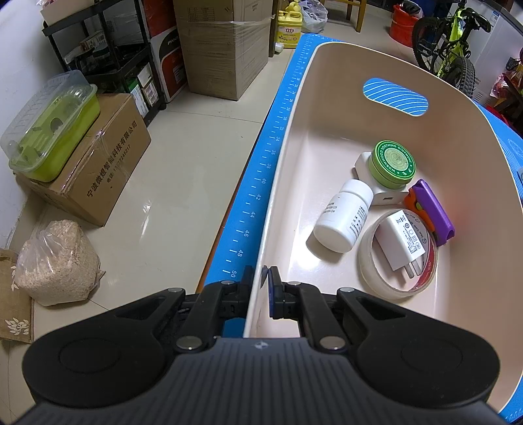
Q: narrower than 2 centimeters, the white bottle @ (343, 216)? Return a boolean.
A: false
Q: What's the depth to the white box @ (381, 193) in cm? No need to be exact. Reply in plain English.
A: That's 21 centimeters.
